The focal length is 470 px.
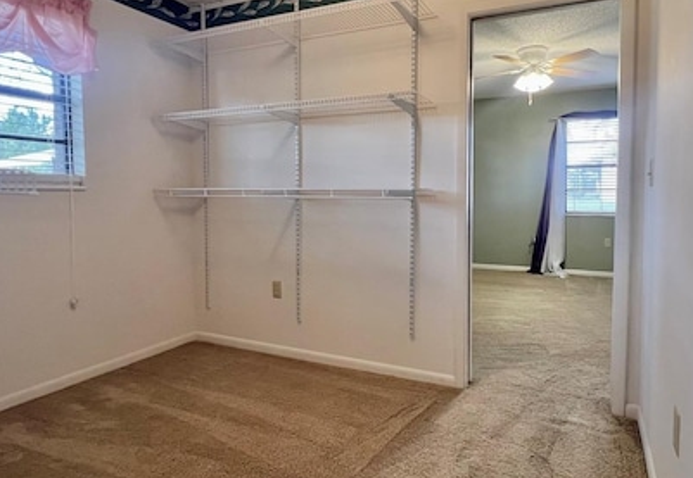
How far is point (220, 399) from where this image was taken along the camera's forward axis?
2521mm

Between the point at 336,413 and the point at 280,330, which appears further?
the point at 280,330

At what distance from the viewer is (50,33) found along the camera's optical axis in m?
2.58

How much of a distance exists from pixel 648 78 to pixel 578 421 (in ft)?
5.30

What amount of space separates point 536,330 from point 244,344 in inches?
86.9

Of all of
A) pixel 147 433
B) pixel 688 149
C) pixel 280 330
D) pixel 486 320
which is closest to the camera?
pixel 688 149

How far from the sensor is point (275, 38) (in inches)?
122

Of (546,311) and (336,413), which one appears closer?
(336,413)

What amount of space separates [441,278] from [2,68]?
2429 millimetres

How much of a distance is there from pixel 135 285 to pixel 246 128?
4.05ft

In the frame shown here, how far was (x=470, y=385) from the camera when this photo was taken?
2.53 m

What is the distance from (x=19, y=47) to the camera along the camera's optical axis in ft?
8.13

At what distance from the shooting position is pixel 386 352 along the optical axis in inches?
110

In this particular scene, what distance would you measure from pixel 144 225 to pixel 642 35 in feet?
9.85

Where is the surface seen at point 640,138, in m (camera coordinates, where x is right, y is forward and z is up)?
(1.36, 2.00, 0.46)

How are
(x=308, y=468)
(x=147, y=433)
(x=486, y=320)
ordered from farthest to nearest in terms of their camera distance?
1. (x=486, y=320)
2. (x=147, y=433)
3. (x=308, y=468)

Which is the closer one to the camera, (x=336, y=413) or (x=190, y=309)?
(x=336, y=413)

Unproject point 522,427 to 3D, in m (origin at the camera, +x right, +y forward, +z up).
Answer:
(0.82, 2.04, -0.87)

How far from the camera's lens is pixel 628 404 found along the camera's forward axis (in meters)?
2.08

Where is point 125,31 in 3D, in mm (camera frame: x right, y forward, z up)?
(-1295, 3033, 1239)

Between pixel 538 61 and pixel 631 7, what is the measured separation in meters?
2.09

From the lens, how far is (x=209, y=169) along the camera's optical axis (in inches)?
136

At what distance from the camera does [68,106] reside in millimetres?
2821
